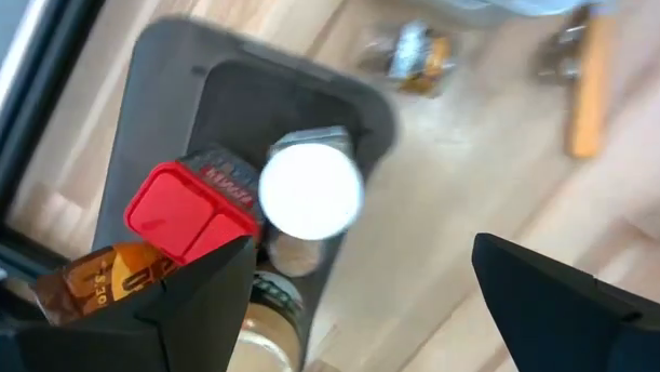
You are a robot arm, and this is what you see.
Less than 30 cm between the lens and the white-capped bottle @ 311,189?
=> yes
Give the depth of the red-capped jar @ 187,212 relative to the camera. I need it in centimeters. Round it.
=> The camera is 18 cm from the red-capped jar @ 187,212.
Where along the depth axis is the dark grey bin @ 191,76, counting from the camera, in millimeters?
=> Roughly 250 mm from the viewpoint.
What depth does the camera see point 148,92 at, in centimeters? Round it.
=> Roughly 25 cm from the viewpoint.
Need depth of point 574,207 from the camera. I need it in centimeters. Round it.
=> Depth: 27 cm.
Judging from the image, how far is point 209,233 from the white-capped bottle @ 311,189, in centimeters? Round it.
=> I'd say 7 cm.
